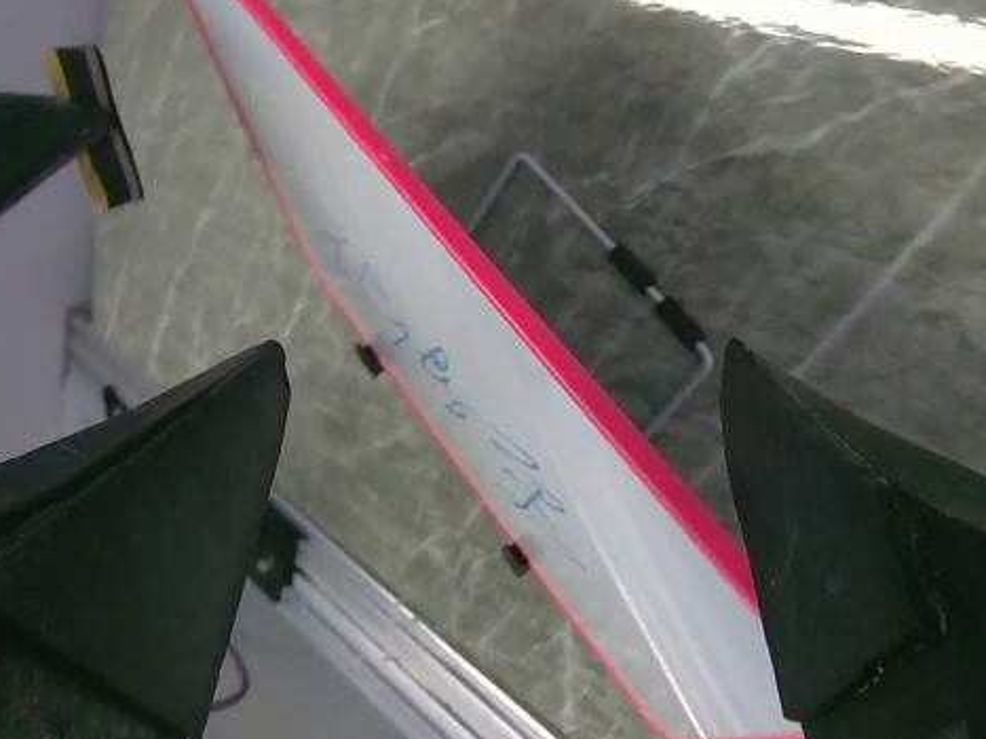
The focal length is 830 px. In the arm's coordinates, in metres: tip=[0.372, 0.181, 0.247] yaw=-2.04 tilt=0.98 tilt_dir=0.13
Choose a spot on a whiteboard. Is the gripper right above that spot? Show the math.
Whiteboard: at (647, 571)
Spot straight below the gripper: (906, 254)
Offset right in the image ≈ -0.019 m
Offset up in the image ≈ -0.077 m
Image right, in the arm's axes = (cos(yaw), sin(yaw)) = (cos(-2.04), sin(-2.04)) = (-0.452, -0.892)
Image up, in the arm's axes = (-sin(yaw), cos(yaw)) = (0.892, -0.452)
Move = offset right × image right + offset up × image up = -0.019 × (-0.452, -0.892) + (-0.077) × (0.892, -0.452) = (-0.060, 0.052) m
New position = tip + move = (0.372, 0.181) + (-0.060, 0.052) = (0.312, 0.233) m
Length of the move = √((-0.060)² + 0.052²) = 0.079 m
Lined up (within 0.02 m)? 0.079 ≥ 0.02, so no
